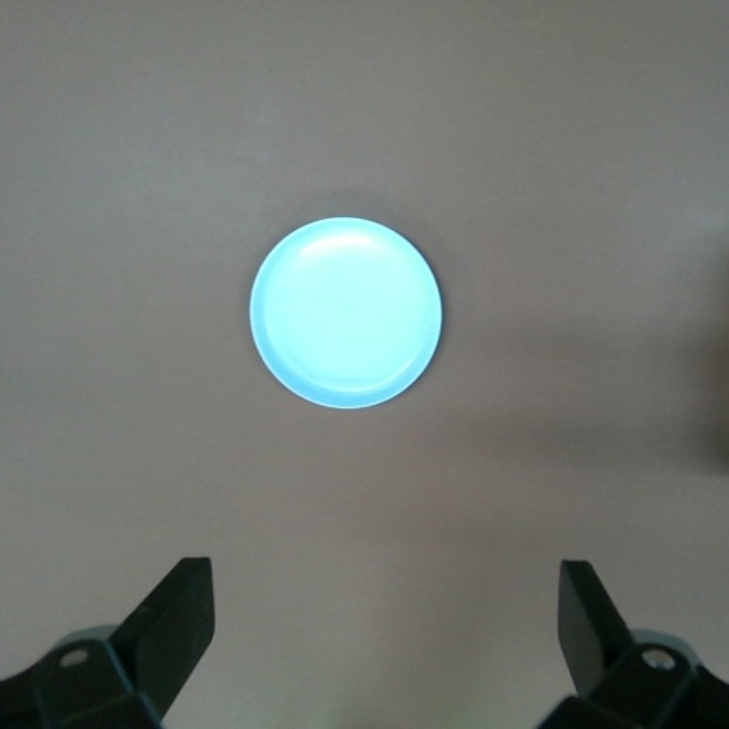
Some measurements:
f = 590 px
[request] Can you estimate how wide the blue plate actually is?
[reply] ~18.9 cm
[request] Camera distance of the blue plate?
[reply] ~58.6 cm
